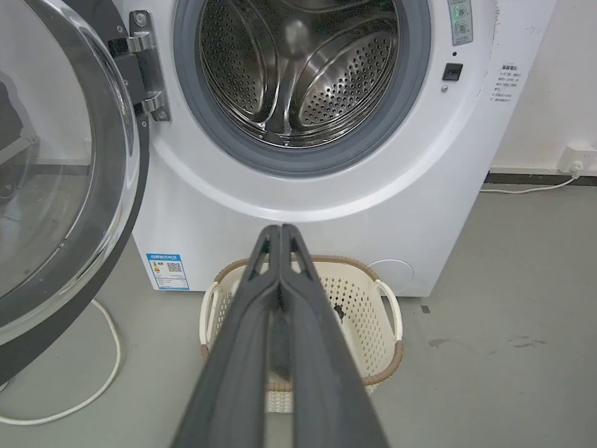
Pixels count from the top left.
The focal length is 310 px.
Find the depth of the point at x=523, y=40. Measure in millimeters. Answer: Roughly 363 millimeters from the viewpoint.
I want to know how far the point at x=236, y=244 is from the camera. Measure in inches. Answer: About 22.6 inches.
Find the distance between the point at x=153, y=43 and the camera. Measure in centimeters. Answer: The camera is 37.8 centimeters from the point at x=153, y=43.
